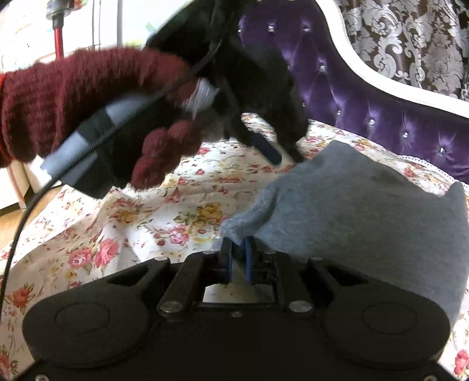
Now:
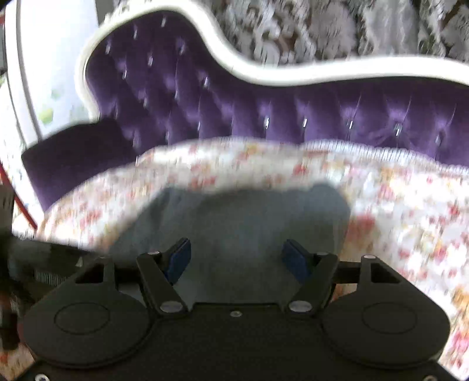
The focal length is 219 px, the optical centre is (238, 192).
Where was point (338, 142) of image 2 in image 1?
[429, 162]
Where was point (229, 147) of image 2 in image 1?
[343, 133]
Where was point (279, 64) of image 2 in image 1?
[393, 78]
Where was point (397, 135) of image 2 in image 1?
out of view
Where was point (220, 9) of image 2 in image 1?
[346, 8]
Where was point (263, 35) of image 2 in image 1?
[387, 47]
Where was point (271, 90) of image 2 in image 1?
[383, 98]
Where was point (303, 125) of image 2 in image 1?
[403, 138]
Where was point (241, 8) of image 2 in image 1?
[373, 15]
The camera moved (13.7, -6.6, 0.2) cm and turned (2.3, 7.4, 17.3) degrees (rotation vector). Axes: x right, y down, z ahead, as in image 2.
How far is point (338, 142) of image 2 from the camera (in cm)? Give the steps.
Same point in image 1: (429, 162)
Lens distortion: too large to triangulate
Estimated depth ≈ 37.3 cm
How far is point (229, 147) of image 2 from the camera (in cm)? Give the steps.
Same point in image 1: (343, 133)
Lens distortion: too large to triangulate
Estimated depth ≈ 41.7 cm
